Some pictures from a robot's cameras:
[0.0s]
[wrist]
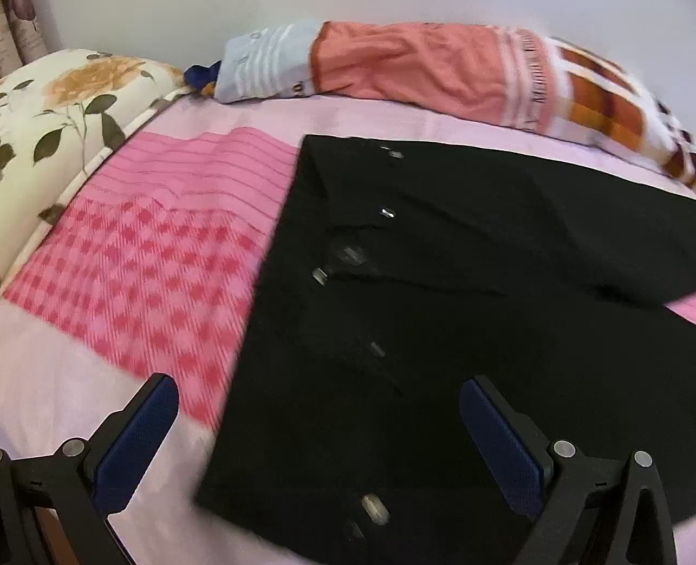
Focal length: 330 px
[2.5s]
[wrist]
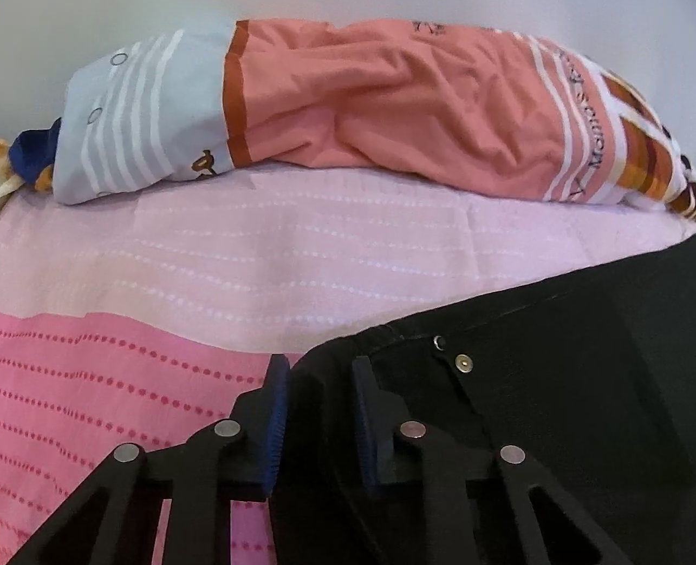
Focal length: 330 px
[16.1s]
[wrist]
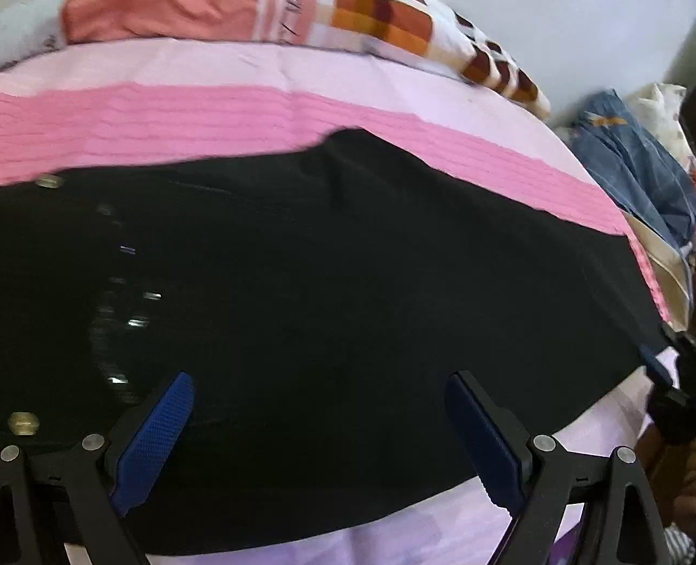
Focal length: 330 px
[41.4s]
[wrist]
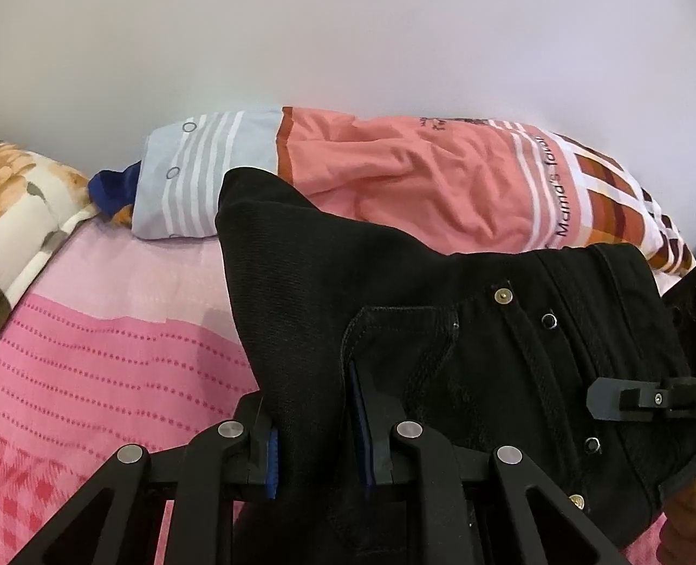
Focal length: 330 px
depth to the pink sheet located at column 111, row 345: 20.4 cm
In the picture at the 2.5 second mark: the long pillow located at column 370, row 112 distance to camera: 22.7 cm
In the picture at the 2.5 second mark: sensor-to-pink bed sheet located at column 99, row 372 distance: 11.9 cm
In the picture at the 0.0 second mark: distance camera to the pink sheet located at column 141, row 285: 21.7 cm
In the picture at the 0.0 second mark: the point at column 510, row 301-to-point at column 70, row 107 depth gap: 9.0 cm
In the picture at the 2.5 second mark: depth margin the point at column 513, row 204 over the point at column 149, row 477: 20.0 cm
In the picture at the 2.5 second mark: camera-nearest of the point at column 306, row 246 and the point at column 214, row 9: the point at column 306, row 246
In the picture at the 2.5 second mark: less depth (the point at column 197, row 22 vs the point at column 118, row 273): the point at column 118, row 273
